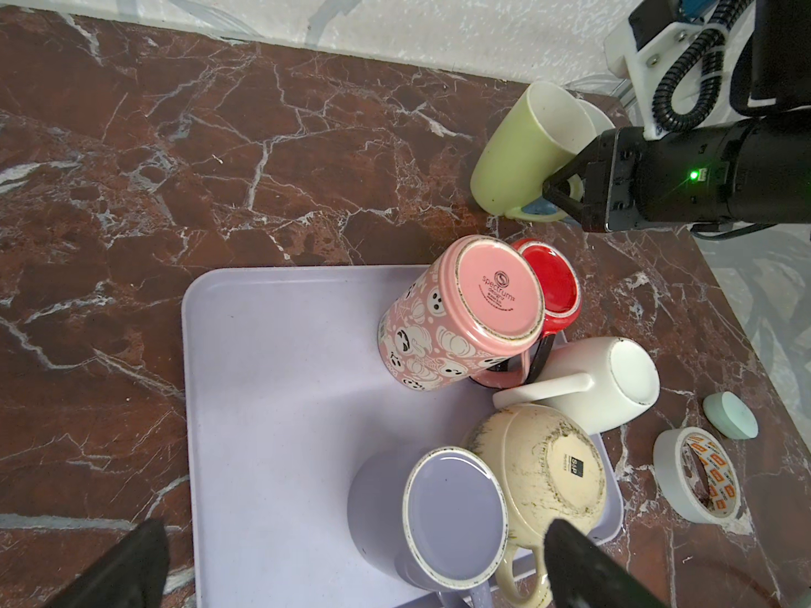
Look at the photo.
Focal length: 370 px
- Using a camera frame where z increases straight out from the lens, is the z value of the pink mug near (463,321) larger than that of the green mug near (515,155)?
= no
- If someone denied that the green mug near (515,155) is nearer the camera than the pink mug near (463,321), would they be right or wrong?
= right
- If the pink mug near (463,321) got shoved away from the white mug near (602,390), would it move to the right from the camera's view?
= no
- From the camera's spot, on which side of the pink mug near (463,321) should I tell someone to look for the white mug near (602,390), right or left?
= right
